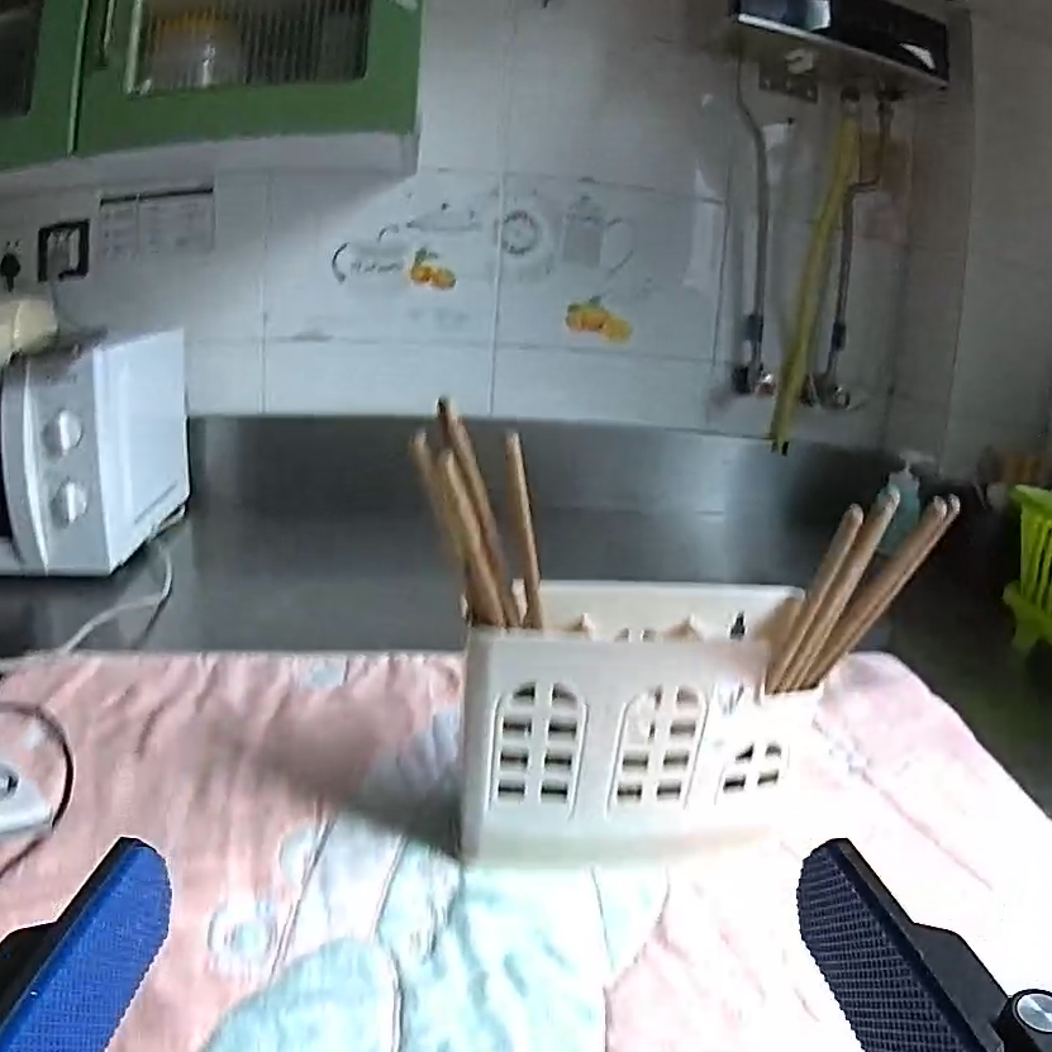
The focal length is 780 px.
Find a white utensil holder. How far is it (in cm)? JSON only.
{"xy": [613, 745], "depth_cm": 38.6}
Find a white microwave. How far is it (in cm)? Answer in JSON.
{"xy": [43, 465], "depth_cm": 71.3}
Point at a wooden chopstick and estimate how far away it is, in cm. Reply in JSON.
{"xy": [943, 510], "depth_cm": 30.2}
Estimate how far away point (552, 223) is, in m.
1.004
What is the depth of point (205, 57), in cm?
69.8
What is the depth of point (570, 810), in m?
0.404
